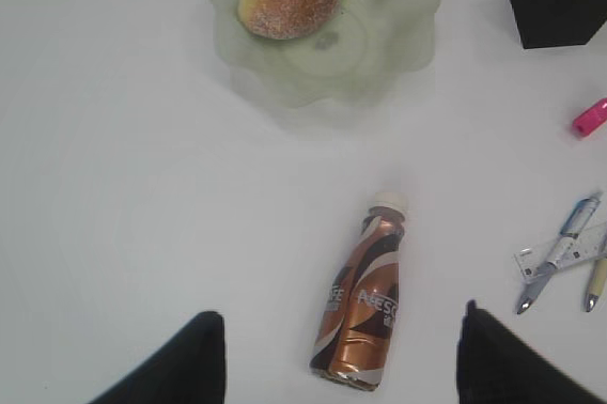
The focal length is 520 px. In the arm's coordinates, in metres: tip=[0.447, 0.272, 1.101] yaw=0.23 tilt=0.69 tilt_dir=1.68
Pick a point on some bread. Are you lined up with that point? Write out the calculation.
Bread: pixel (285, 4)
Spot straight below the gripper: (297, 370)
Gap right in the picture ~ -0.021 m
Gap up in the picture ~ 0.322 m
Picture right, in the arm's axes = (cos(yaw), sin(yaw)) = (cos(0.23), sin(0.23)) = (0.974, 0.228)
Picture up, in the arm's axes = (-sin(yaw), cos(yaw)) = (-0.228, 0.974)
Move = gap right * picture right + gap up * picture up = -0.021 * (0.974, 0.228) + 0.322 * (-0.228, 0.974) = (-0.094, 0.309) m
Target = tip + move = (0.447, 0.272) + (-0.094, 0.309) = (0.353, 0.581) m
Distance to move = sqrt((-0.094)**2 + 0.309**2) = 0.323 m
Lined up (within 0.02 m)? 0.323 >= 0.02, so no
